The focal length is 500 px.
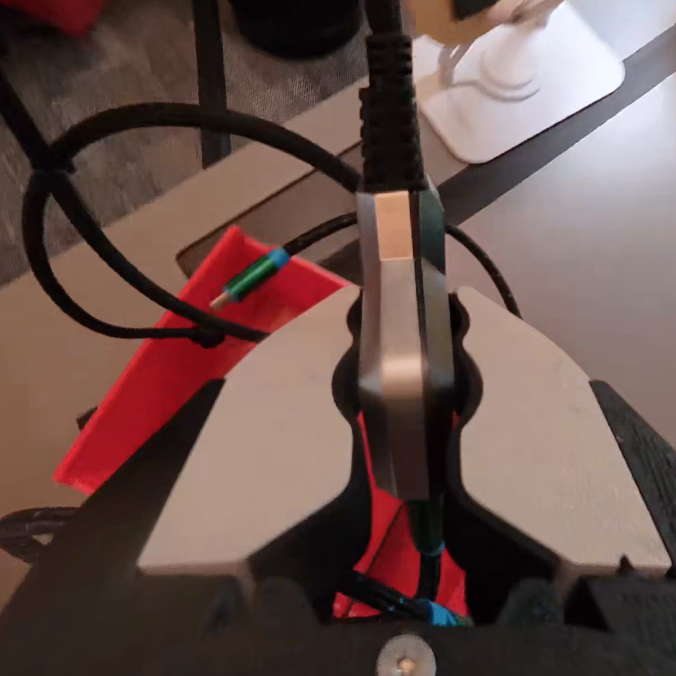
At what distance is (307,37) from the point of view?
135.7 centimetres

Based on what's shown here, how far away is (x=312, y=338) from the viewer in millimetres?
107

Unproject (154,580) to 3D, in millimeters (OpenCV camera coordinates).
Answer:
(-22, 30, 66)

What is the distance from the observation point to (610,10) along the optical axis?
53.6 centimetres

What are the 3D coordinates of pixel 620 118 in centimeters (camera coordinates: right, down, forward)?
(31.3, -24.3, 50.1)

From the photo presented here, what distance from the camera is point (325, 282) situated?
1.256 feet

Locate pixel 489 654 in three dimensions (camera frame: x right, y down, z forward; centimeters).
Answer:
(1.6, 3.2, 5.0)

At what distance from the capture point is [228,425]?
3.43 inches

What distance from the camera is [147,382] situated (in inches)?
15.56

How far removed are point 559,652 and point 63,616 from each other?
0.056 m

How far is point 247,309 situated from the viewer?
1.547 feet

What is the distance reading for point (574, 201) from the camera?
0.484 meters

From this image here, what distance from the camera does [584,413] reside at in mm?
81
